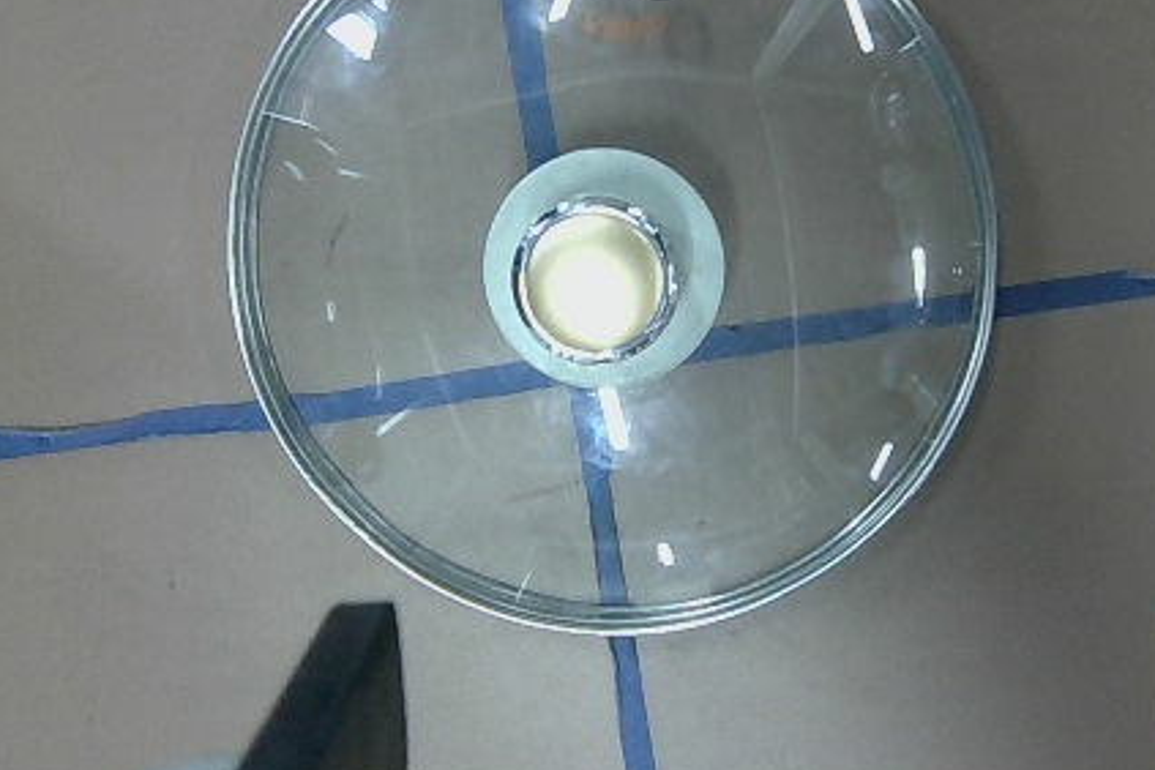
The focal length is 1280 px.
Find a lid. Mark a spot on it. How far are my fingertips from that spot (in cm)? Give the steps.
Where the fingertips would meet: pixel (783, 633), depth ≈ 15.9 cm
Lid: pixel (618, 217), depth ≈ 34.1 cm
Forward = object depth - fingertip depth = 34.1 - 15.9 = 18.2 cm
Right of the fingertips ≈ -3.1 cm
Down from the fingertips ≈ -6.7 cm
Distance = √(forward² + right² + down²) = √(18.2² + (-3.1)² + (-6.7)²) = 19.6 cm
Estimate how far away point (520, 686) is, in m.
0.425
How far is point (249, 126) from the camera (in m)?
0.391
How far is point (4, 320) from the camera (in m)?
0.406
